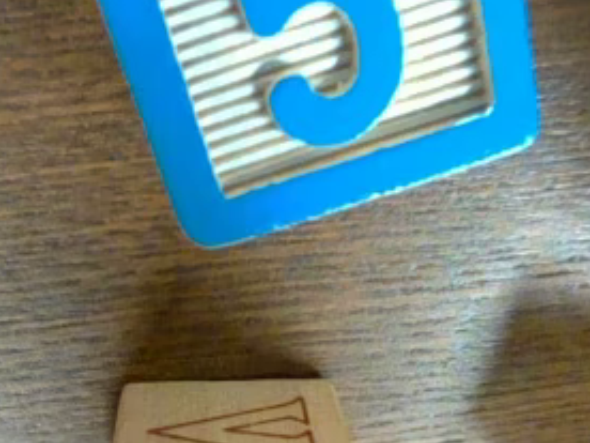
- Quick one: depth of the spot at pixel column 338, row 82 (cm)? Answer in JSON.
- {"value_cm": 5.6}
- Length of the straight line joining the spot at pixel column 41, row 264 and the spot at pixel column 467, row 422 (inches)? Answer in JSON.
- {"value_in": 2.7}
